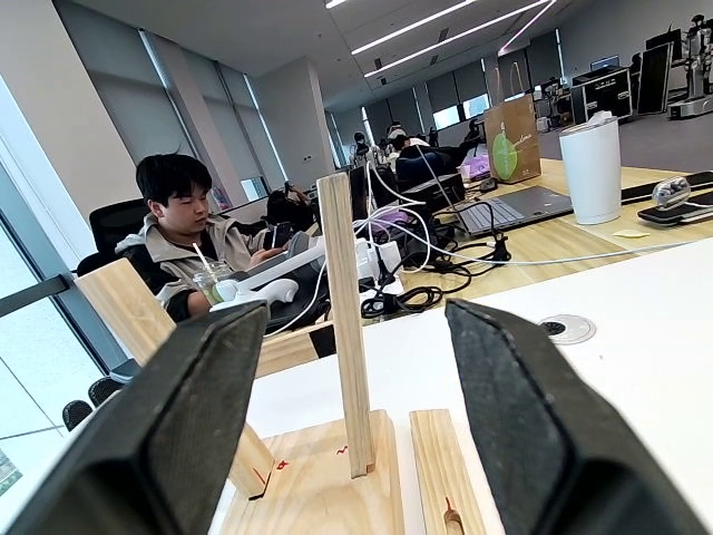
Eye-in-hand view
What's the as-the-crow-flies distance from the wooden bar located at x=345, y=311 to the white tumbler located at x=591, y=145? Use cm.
~60.1 centimeters
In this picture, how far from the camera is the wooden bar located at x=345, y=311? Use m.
The camera is 0.221 meters from the wooden bar located at x=345, y=311.
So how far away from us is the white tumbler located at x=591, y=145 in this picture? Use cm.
Looks like 57.9 centimeters.
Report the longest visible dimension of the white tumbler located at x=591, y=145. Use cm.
That's around 17.7 centimeters.
